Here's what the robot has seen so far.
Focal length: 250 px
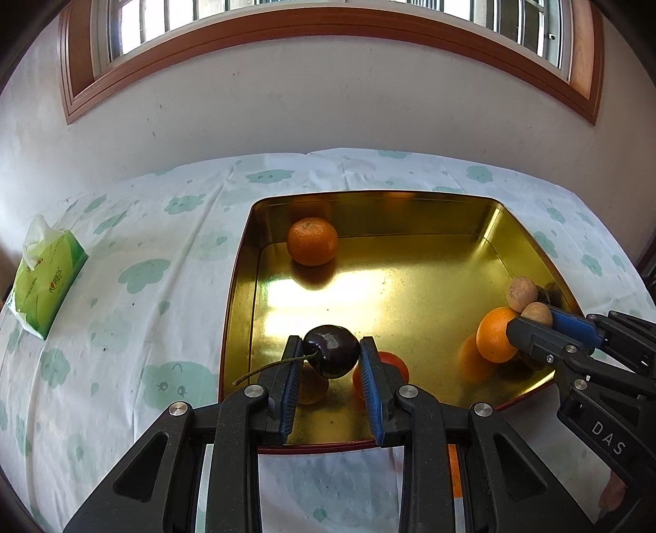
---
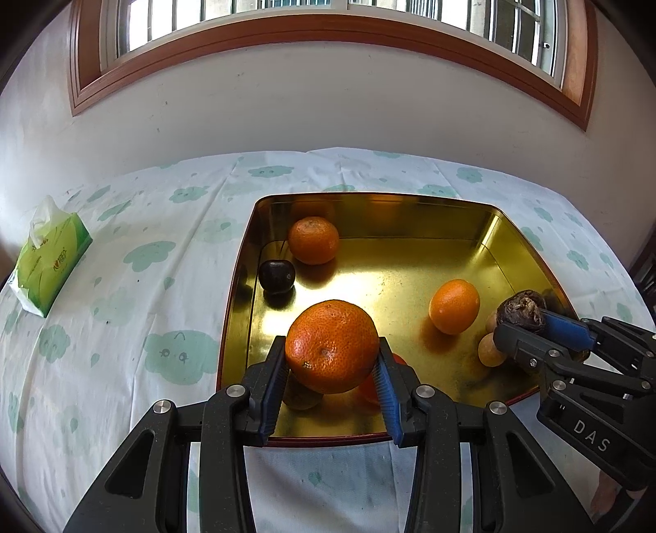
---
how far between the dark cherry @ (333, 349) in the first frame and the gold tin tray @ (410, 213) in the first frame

Just about 16.0 cm.

